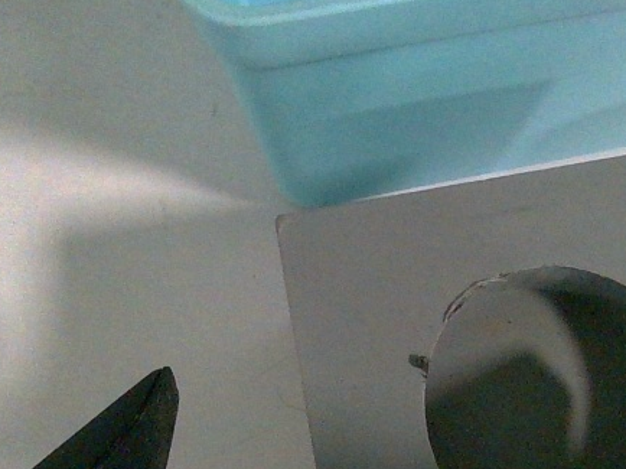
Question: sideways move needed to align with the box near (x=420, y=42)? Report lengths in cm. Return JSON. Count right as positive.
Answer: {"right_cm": 0.5}

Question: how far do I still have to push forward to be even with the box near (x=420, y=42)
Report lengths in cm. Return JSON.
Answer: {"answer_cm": 4.0}

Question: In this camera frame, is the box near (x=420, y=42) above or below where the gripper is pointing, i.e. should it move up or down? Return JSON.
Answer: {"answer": "up"}

